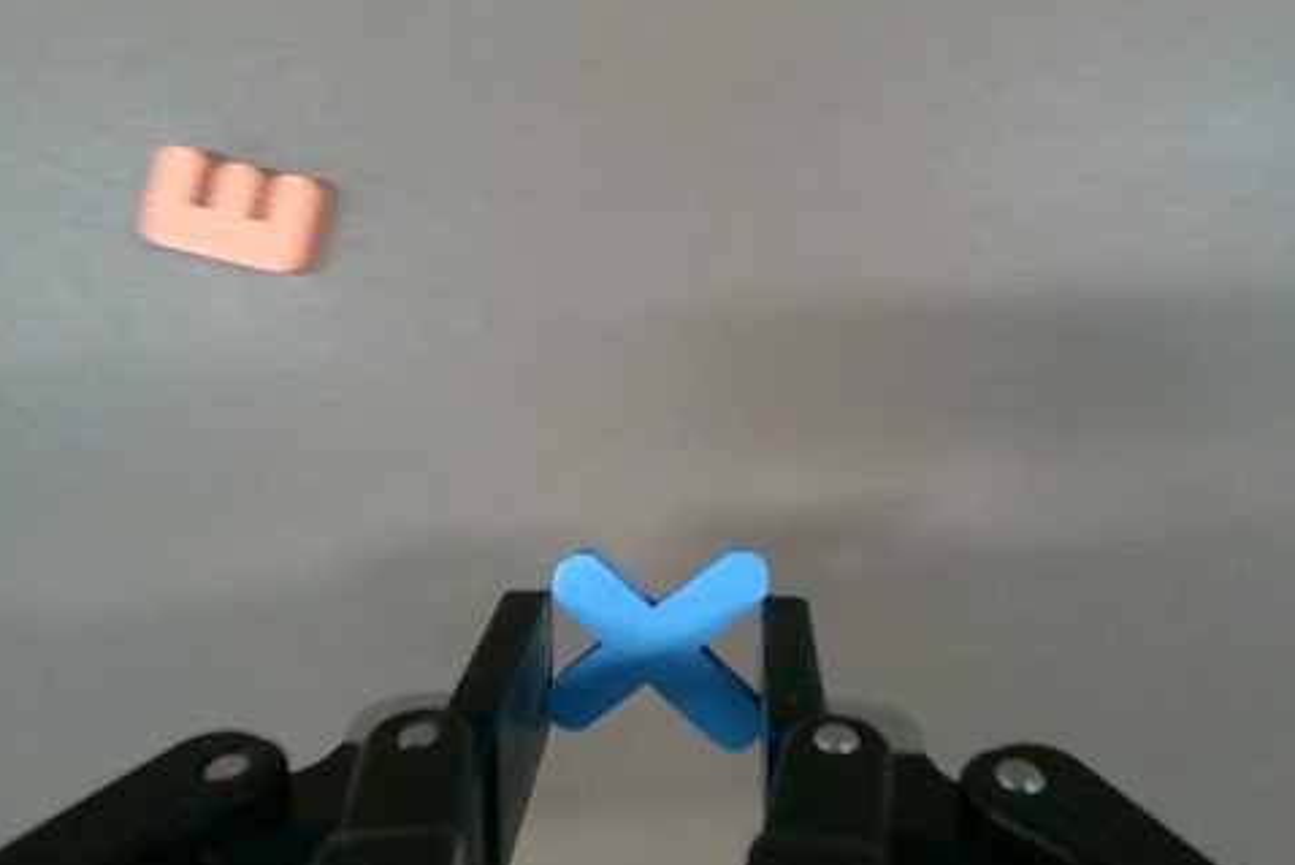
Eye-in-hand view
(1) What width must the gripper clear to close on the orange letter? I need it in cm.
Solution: 1.9cm
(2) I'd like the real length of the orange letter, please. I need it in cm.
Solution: 3.4cm
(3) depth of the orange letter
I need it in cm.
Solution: 20.8cm
